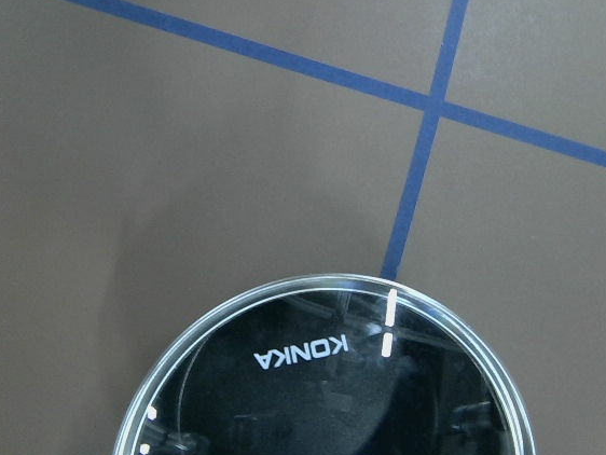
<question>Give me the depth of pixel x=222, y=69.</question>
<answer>29.6 cm from the camera.</answer>
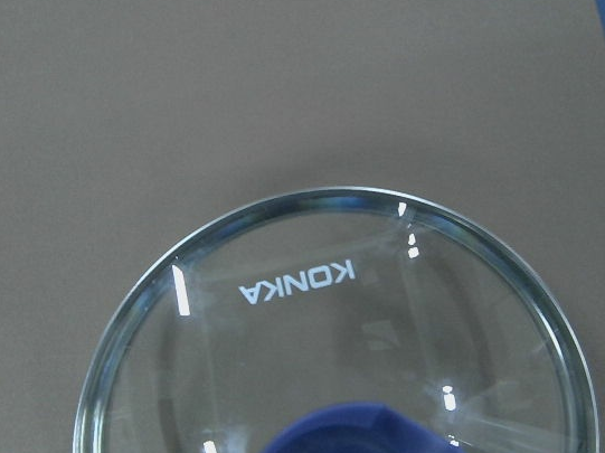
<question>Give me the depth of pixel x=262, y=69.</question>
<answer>21.3 cm from the camera.</answer>
